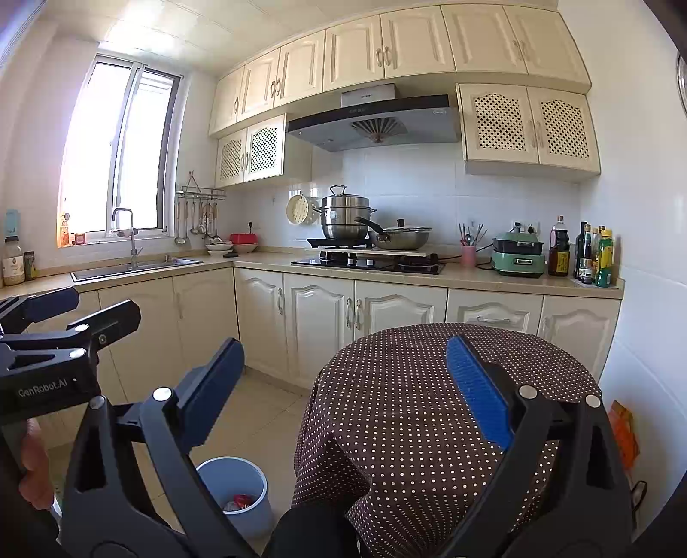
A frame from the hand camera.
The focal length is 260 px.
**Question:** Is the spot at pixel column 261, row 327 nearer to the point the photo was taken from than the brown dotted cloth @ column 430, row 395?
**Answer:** No

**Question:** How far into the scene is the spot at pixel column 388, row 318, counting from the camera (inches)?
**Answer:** 43.9

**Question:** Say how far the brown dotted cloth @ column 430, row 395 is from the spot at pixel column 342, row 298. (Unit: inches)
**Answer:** 33.0

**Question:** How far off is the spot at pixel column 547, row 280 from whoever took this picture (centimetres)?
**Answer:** 88.4

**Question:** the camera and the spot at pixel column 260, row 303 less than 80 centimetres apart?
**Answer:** No

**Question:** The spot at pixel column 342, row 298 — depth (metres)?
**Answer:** 1.206

